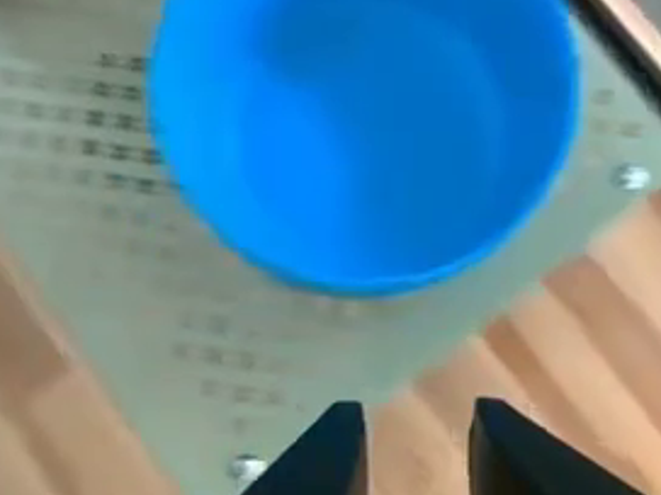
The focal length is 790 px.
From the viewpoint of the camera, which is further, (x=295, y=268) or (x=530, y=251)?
(x=530, y=251)

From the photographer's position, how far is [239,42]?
25.8cm

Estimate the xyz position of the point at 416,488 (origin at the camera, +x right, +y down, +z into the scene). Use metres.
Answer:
(0.044, 0.123, 0.392)

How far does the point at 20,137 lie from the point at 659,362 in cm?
32.2

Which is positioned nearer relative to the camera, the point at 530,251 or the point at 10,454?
the point at 530,251

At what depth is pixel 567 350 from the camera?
406 millimetres

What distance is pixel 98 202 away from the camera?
0.932ft

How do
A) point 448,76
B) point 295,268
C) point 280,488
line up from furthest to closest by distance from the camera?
point 448,76, point 295,268, point 280,488

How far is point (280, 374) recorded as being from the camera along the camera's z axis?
0.271 meters

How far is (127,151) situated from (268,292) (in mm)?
73

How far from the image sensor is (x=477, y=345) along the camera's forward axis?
0.407 m

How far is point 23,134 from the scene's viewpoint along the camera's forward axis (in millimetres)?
290

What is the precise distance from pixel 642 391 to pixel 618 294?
5.2 cm

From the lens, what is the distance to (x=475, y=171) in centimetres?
23.9

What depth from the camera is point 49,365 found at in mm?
408

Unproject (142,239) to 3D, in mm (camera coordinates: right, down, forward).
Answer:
(-66, -3, 281)

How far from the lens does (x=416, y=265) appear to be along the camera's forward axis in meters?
0.226

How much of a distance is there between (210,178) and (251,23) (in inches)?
2.18

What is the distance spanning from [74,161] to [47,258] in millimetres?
36

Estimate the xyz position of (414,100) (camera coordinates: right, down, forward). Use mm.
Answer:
(28, -48, 260)

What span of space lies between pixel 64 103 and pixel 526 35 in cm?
16.5

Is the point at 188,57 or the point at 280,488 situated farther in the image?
the point at 188,57

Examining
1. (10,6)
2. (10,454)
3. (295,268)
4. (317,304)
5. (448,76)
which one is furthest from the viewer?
(10,454)
